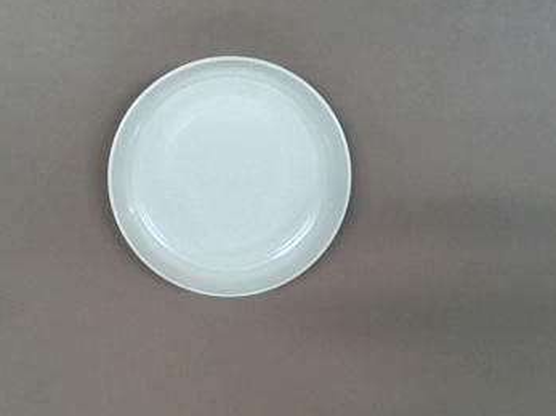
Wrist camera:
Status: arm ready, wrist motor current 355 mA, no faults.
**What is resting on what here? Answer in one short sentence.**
A pale plate is resting on a brownish-grey surface.

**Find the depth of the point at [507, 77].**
53.5cm

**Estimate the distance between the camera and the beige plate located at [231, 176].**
52.5cm

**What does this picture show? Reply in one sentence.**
An empty, pale round plate with a raised rim is seen from above on a plain brownish-grey surface.

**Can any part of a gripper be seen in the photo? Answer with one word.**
No

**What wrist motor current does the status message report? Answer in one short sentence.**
The wrist motor current is 355 mA.

